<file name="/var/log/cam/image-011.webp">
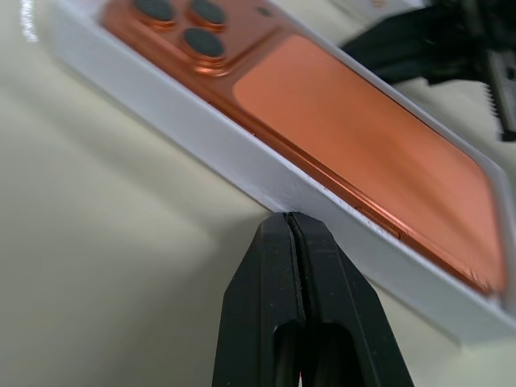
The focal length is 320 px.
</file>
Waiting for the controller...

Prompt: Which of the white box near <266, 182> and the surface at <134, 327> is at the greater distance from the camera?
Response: the white box near <266, 182>

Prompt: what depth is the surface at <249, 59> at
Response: approx. 0.107 m

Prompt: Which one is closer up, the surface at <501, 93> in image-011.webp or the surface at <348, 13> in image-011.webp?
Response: the surface at <501, 93> in image-011.webp

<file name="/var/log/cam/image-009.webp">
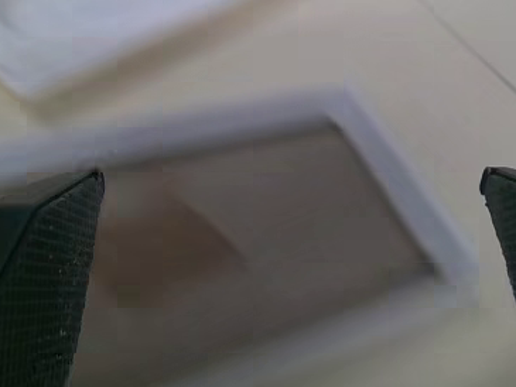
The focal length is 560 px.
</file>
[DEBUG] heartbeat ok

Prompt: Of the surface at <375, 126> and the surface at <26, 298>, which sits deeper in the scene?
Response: the surface at <375, 126>

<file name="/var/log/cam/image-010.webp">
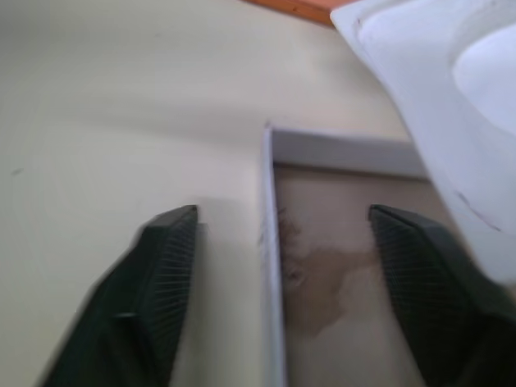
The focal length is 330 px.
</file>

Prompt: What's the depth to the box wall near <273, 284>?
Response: approx. 0.083 m

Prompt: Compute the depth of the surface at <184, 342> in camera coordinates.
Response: approx. 0.086 m

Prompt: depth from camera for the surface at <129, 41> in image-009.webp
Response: approx. 0.244 m

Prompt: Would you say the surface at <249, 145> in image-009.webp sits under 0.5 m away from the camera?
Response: yes

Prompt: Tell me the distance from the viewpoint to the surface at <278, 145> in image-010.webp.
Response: approx. 0.115 m

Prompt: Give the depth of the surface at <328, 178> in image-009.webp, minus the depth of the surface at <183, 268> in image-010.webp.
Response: 0.137 m

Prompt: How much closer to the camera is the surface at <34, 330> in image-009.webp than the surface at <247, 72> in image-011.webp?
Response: 0.032 m

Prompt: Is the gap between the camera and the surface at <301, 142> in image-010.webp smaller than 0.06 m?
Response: no

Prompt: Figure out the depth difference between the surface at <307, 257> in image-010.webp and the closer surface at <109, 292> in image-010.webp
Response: approx. 0.045 m

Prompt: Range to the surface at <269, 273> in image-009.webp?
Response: approx. 0.187 m

